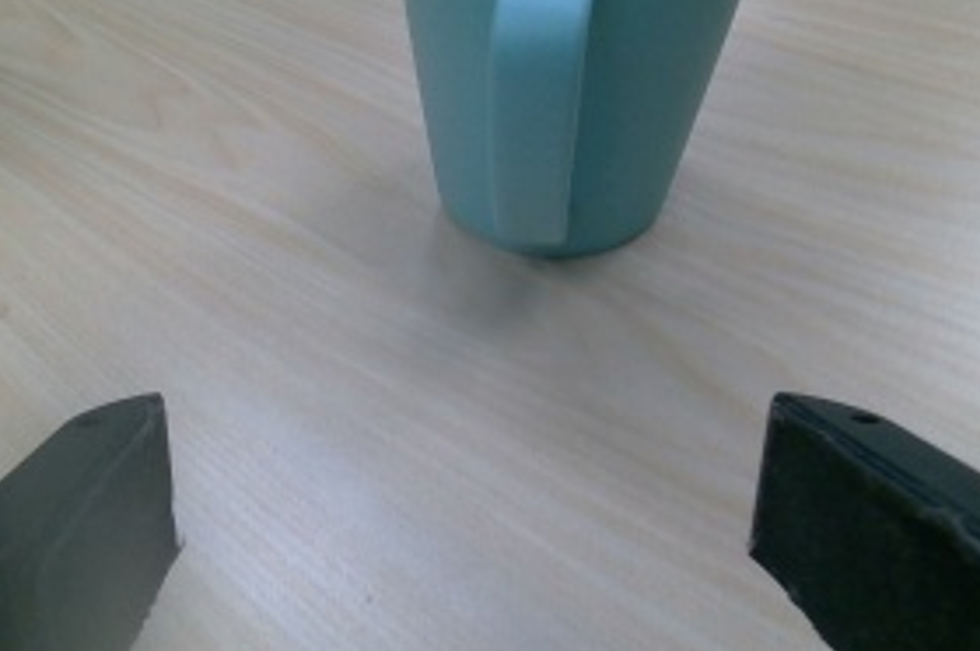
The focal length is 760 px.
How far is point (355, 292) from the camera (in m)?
0.217
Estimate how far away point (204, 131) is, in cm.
27.4
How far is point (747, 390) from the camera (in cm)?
18.6
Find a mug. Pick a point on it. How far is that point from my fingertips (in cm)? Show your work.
Where the fingertips would meet: pixel (454, 432), depth ≈ 11.2 cm
Mug: pixel (568, 54), depth ≈ 13.4 cm
Ahead = object depth − fingertip depth = 13.4 − 11.2 = 2.2 cm
Right of the fingertips ≈ 2.2 cm
Down from the fingertips ≈ -6.5 cm
Total distance = √(ahead² + right² + down²) = √(2.2² + 2.2² + (-6.5)²) = 7.2 cm
